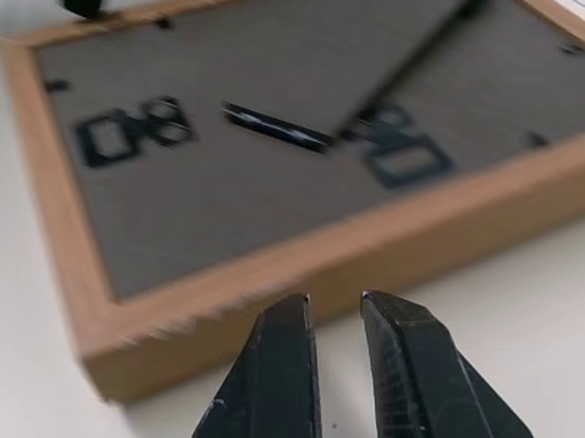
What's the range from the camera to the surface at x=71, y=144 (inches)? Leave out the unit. 5.7
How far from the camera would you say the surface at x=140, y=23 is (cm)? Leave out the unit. 18.2
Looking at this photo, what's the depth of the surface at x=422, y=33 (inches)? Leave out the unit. 6.9
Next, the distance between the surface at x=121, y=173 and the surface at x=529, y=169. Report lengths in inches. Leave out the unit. 3.8
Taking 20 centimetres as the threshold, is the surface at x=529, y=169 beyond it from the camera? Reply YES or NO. NO.
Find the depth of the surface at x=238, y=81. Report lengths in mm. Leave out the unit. 162
